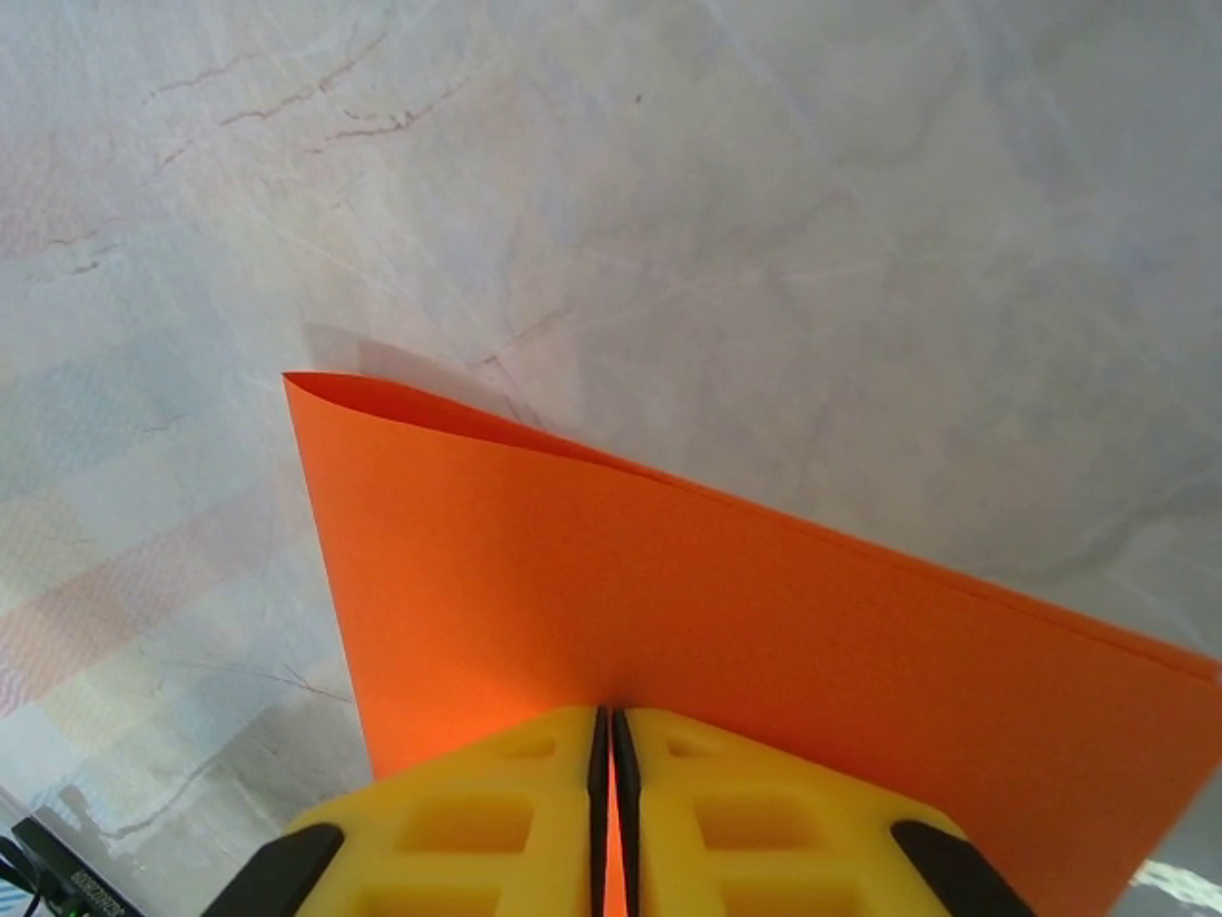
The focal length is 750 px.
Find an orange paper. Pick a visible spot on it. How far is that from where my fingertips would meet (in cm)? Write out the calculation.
Where the fingertips would meet: pixel (614, 744), depth ≈ 9.3 cm
Orange paper: pixel (520, 572), depth ≈ 8.7 cm
Forward = object depth - fingertip depth = 8.7 - 9.3 = -0.6 cm
Right of the fingertips ≈ -1.1 cm
Down from the fingertips ≈ -2.2 cm
Straight-line distance = √(forward² + right² + down²) = √((-0.6)² + (-1.1)² + (-2.2)²) = 2.5 cm
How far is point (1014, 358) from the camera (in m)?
0.051
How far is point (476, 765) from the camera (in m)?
0.073
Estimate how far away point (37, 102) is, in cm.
10.1
